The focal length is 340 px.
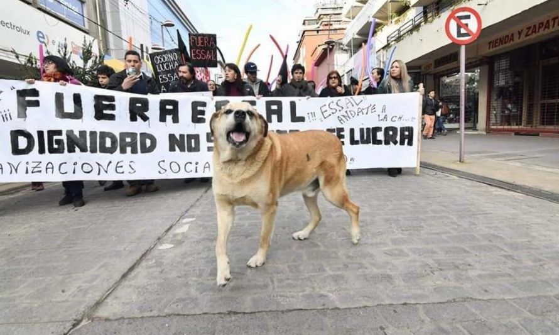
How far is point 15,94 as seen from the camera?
506cm

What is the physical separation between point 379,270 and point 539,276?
1.15 metres

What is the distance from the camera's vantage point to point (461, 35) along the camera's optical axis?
23.8ft

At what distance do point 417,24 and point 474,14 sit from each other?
500 inches

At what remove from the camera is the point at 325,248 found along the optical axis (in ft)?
10.6

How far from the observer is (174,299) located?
2373mm

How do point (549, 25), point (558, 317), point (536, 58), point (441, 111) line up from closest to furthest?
point (558, 317) → point (549, 25) → point (536, 58) → point (441, 111)

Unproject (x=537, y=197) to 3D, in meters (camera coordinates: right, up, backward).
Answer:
(3.57, -0.41, -4.68)

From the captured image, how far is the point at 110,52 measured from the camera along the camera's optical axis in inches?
993

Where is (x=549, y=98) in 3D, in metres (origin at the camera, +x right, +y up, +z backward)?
(11.13, 2.84, -13.96)

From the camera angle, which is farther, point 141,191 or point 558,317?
point 141,191

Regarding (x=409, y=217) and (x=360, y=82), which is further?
(x=360, y=82)

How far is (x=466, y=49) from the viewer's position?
55.3 feet

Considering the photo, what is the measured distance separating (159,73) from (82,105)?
489cm

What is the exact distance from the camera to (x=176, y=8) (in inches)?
1909

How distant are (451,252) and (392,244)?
507 mm

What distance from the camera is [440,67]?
2012cm

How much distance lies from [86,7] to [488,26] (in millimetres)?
22226

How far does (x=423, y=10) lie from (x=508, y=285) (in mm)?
22630

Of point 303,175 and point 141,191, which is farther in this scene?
point 141,191

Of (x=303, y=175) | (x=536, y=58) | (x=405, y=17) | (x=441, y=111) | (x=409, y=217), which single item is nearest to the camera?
(x=303, y=175)

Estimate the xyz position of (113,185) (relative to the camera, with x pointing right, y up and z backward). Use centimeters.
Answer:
(-317, -34, -647)

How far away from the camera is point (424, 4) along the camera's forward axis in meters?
20.6
